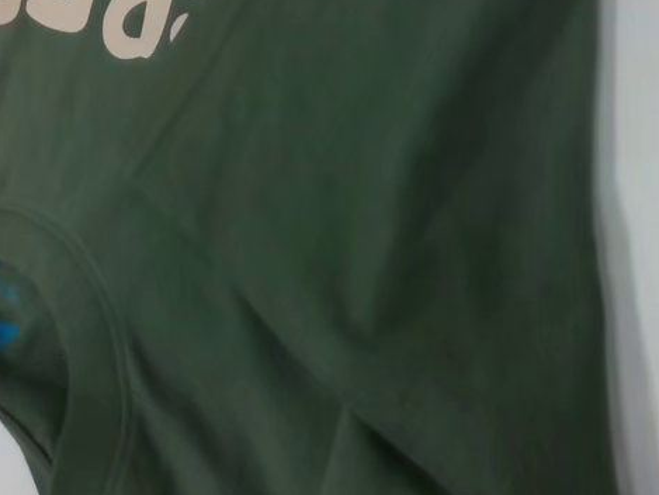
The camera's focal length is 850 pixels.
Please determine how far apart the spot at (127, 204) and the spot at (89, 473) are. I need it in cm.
9cm
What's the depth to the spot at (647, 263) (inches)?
8in
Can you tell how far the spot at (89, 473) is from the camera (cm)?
29cm
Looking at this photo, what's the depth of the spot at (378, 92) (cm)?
24cm
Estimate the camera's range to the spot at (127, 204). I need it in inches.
12in
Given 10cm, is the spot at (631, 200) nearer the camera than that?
no
